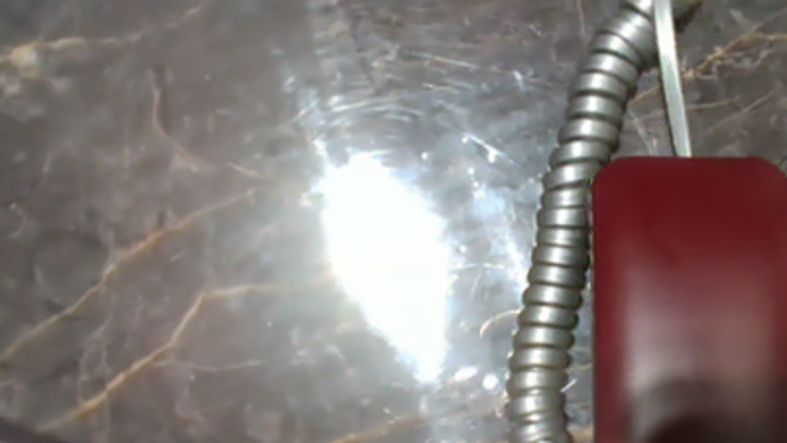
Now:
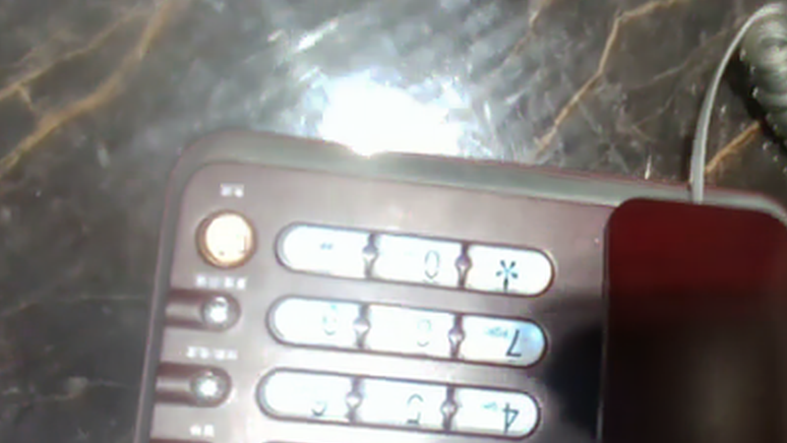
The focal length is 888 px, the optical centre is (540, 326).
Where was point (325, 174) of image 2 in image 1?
out of view
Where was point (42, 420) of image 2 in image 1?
out of view
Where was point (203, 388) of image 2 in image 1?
out of view
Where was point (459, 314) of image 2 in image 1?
out of view
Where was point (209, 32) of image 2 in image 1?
out of view
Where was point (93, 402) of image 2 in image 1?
out of view
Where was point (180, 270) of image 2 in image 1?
out of view
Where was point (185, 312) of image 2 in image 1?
out of view
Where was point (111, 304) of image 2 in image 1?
out of view
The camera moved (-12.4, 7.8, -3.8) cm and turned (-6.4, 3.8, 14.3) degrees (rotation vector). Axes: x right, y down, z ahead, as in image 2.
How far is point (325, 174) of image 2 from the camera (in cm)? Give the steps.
Match in image 1: out of view, so can't triangulate
Estimated depth ≈ 22.7 cm
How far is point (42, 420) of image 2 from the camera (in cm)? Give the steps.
Match in image 1: out of view, so can't triangulate
Estimated depth ≈ 25.5 cm
